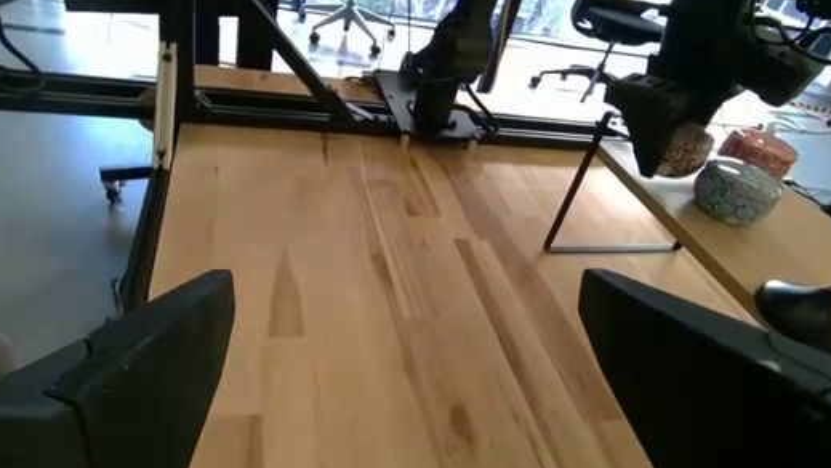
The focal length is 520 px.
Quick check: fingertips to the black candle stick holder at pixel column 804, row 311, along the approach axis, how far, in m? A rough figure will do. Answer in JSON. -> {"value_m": 0.20}
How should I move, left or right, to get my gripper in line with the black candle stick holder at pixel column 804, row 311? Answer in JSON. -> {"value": "right"}
